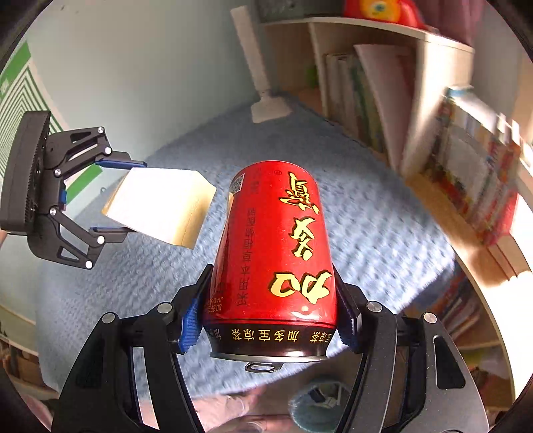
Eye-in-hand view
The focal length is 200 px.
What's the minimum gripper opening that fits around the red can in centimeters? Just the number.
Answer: 5.8
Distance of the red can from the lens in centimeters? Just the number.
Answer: 8.2
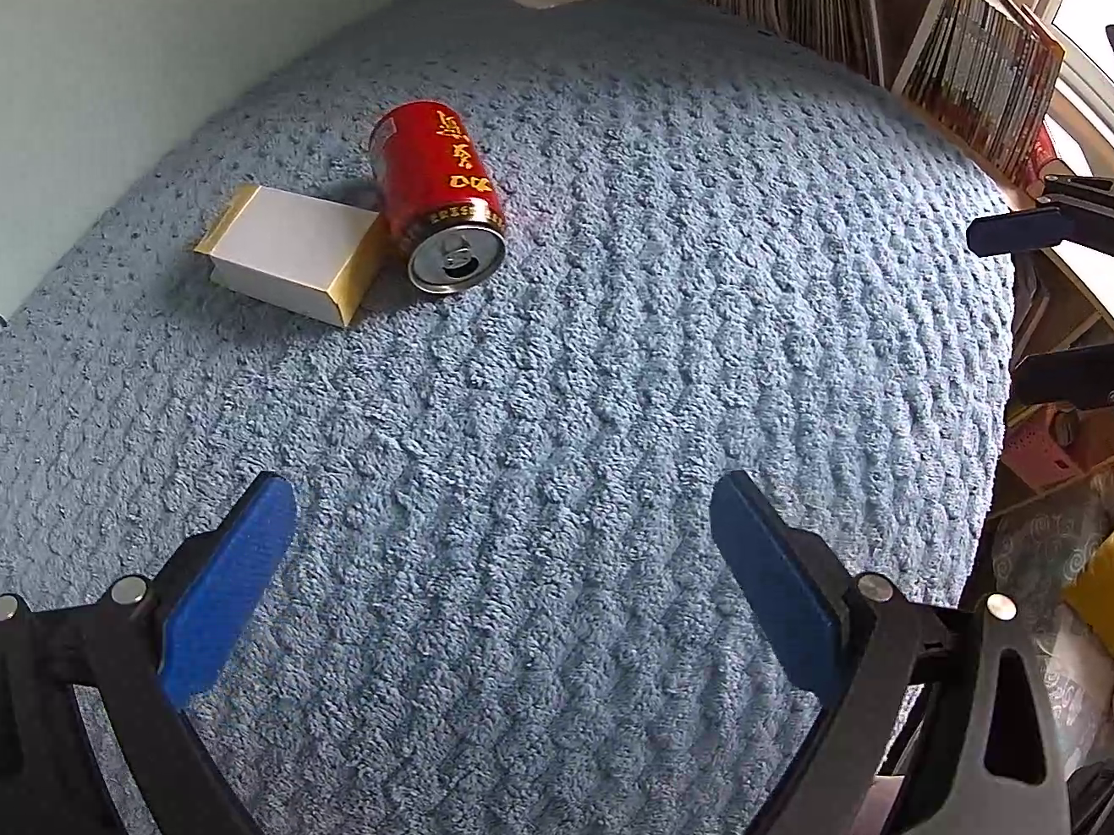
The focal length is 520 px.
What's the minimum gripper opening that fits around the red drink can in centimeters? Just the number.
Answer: 5.6
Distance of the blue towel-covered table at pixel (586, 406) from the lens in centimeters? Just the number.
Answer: 23.5
